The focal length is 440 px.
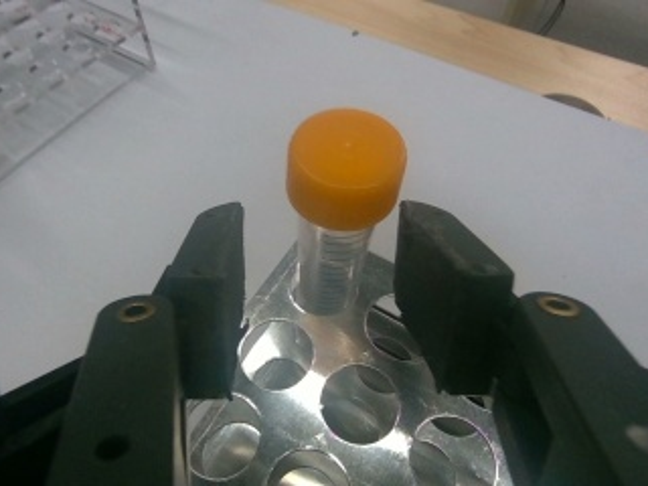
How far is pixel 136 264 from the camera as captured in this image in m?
0.208

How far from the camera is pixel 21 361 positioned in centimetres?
18.0

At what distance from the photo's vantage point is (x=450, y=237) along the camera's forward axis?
8.5cm

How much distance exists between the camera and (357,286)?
0.120 m

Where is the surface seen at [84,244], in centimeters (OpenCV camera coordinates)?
(-12.1, 0.1, 21.3)

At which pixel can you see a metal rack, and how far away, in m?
(367, 395), 0.108 m

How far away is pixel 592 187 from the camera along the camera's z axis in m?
0.247

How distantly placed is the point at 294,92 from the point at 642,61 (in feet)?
5.306

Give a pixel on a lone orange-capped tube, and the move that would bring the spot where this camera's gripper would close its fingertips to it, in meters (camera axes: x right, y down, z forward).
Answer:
(345, 167), offset (0.004, -0.019, -0.037)

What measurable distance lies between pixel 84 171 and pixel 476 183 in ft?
0.714

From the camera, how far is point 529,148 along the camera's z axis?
26.1 cm

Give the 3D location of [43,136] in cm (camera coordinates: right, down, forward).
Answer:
(-16.6, -6.3, 24.7)

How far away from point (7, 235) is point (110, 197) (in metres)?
0.054

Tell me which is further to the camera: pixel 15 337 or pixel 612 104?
pixel 612 104

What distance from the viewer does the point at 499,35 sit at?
1.179 feet

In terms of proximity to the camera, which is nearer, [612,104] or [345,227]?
[345,227]

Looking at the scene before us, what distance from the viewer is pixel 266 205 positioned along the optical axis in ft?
0.758

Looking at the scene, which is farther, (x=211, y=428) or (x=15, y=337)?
(x=15, y=337)

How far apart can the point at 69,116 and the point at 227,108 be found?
0.097 metres
